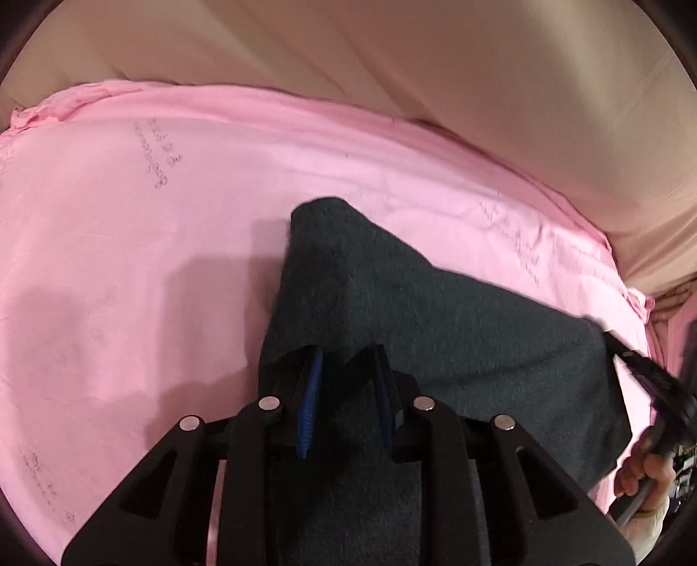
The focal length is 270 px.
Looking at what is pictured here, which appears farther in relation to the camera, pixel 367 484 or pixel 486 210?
pixel 486 210

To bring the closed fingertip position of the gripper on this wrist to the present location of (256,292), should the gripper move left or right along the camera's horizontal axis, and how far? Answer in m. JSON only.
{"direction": "left", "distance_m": 0.047}

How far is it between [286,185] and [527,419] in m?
0.235

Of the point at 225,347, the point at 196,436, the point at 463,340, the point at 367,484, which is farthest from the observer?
the point at 463,340

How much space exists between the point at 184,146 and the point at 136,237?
0.291ft

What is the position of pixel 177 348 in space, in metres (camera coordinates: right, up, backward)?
(-0.083, -0.031, -0.109)

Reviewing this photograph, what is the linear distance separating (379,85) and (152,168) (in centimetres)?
18.5

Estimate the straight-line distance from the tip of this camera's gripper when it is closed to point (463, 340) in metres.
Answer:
0.068

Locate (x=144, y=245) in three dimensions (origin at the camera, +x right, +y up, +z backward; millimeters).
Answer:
(-120, 23, -124)

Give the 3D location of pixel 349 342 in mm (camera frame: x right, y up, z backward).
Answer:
(1, -27, -124)

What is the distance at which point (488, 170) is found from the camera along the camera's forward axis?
0.798 ft

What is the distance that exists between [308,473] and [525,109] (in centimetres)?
27.7

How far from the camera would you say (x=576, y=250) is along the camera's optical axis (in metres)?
0.277

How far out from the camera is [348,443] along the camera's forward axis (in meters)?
0.106

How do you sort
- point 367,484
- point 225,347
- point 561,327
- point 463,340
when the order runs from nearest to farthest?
point 367,484
point 225,347
point 463,340
point 561,327

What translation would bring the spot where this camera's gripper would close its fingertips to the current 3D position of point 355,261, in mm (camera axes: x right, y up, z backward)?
(5, 47, -9)

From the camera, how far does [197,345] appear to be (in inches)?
4.47

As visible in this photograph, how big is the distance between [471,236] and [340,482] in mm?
204

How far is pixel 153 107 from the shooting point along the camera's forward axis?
162mm

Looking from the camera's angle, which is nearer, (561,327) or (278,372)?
(278,372)

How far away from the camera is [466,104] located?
0.164 metres

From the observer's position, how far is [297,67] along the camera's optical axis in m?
0.154

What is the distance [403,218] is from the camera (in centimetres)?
19.3

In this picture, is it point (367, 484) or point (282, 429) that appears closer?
point (282, 429)

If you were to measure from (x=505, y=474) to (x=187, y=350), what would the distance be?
0.444ft

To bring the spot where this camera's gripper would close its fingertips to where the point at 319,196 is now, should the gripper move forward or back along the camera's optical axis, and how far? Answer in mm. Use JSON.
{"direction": "forward", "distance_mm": 47}

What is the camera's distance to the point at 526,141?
0.182m
